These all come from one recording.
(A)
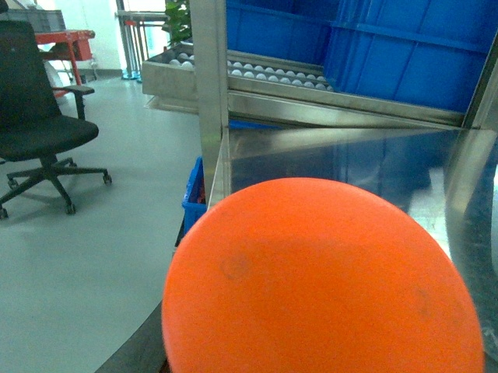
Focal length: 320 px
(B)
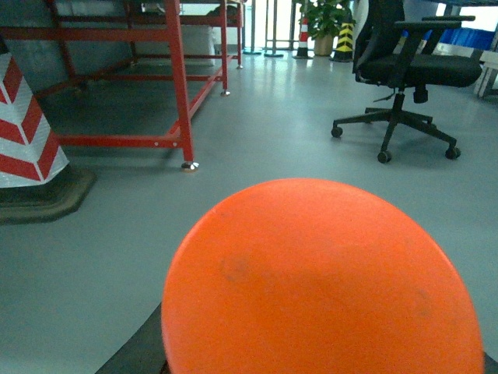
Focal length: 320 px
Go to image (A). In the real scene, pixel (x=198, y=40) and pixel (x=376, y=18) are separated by 404mm, point to point.
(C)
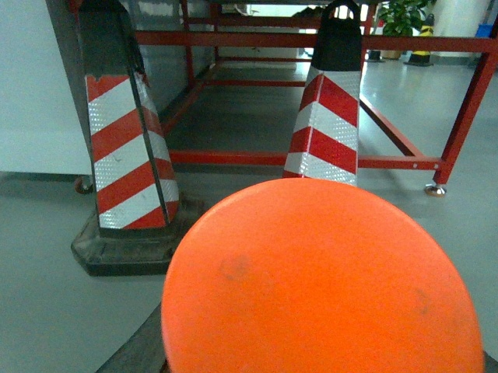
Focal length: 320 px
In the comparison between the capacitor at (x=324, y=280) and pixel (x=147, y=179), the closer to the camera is the capacitor at (x=324, y=280).
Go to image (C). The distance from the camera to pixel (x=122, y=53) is 688mm.
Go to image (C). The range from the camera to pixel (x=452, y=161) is 1177mm.
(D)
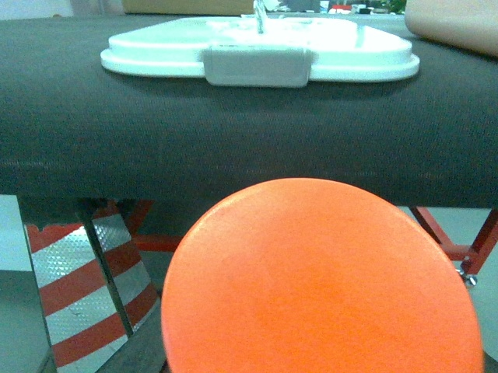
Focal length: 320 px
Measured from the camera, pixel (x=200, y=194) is 187mm away.
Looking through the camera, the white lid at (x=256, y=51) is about 172mm away.
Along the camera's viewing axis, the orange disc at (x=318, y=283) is 62mm out.
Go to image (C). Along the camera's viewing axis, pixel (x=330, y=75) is 745mm out.
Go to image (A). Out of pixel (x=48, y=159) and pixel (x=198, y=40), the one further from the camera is pixel (x=48, y=159).
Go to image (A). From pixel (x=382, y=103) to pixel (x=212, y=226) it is 772mm.
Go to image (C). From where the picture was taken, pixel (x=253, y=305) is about 76mm away.
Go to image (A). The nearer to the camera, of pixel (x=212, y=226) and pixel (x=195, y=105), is pixel (x=212, y=226).
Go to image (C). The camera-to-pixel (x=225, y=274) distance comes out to 81mm.
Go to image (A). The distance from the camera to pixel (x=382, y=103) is 741mm.
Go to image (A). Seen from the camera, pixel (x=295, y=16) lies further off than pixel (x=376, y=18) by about 386mm.
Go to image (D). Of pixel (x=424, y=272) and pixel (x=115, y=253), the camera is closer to pixel (x=424, y=272).
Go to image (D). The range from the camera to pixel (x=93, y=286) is 569mm.
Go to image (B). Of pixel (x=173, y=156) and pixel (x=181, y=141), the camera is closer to pixel (x=181, y=141).
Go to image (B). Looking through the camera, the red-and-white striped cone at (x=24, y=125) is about 1030mm away.
